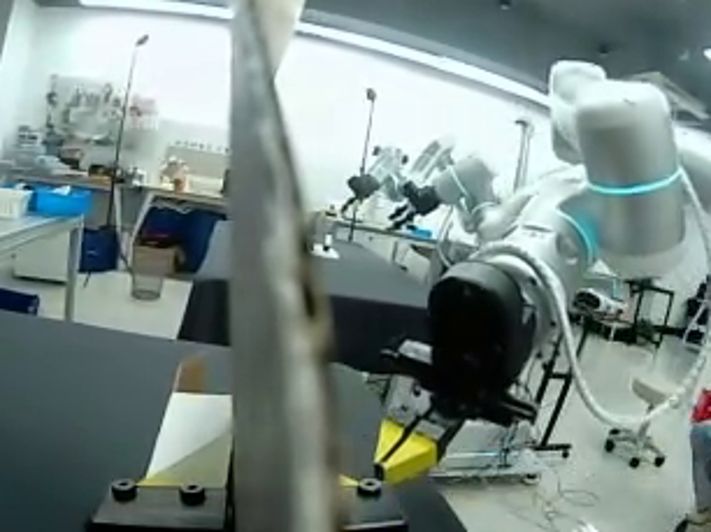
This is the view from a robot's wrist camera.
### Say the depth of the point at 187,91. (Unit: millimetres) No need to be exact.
4256 millimetres

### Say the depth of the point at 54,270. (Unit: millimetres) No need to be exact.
3246 millimetres

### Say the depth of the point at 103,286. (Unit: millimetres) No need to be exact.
3268 millimetres

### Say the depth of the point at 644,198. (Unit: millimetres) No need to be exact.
396 millimetres

